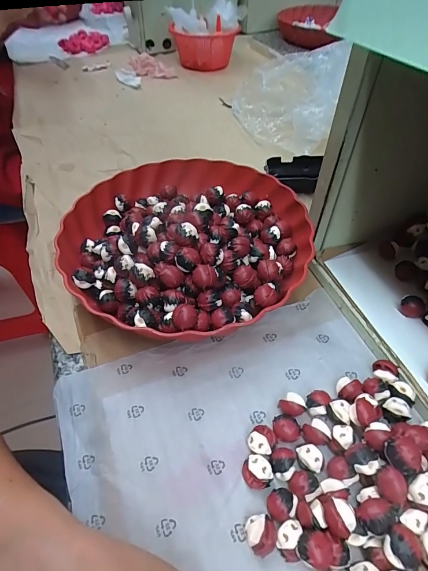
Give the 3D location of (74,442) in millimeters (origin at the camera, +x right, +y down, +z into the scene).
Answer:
(-103, 116, 253)

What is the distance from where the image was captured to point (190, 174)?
16.17 inches

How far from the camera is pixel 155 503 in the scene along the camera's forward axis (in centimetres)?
22.2

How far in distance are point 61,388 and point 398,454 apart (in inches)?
9.58

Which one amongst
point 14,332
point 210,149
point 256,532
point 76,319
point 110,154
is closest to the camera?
point 256,532

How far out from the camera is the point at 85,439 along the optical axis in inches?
10.02

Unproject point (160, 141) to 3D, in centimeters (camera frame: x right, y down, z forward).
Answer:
(-9.4, -25.3, 59.9)

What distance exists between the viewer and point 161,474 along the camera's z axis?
23.4 centimetres

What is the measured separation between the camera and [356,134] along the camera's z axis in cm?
25.3

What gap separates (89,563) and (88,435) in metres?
0.104

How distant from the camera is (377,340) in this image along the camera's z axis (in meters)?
0.292

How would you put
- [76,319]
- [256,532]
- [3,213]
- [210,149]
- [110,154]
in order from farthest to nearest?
[3,213]
[210,149]
[110,154]
[76,319]
[256,532]

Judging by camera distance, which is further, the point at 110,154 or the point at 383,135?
the point at 110,154

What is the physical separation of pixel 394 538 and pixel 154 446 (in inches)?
6.11

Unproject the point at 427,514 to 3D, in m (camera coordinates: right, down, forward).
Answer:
(0.124, 0.133, 0.199)

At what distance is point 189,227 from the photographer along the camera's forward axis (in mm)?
278

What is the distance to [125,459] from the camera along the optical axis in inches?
9.45

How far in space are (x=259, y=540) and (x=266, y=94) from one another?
22.29 inches

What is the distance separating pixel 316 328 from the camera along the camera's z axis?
1.018 ft

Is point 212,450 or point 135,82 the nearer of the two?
point 212,450

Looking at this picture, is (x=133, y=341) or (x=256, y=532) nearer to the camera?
(x=256, y=532)

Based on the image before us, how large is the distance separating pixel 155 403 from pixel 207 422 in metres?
0.044

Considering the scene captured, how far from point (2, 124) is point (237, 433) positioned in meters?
0.720
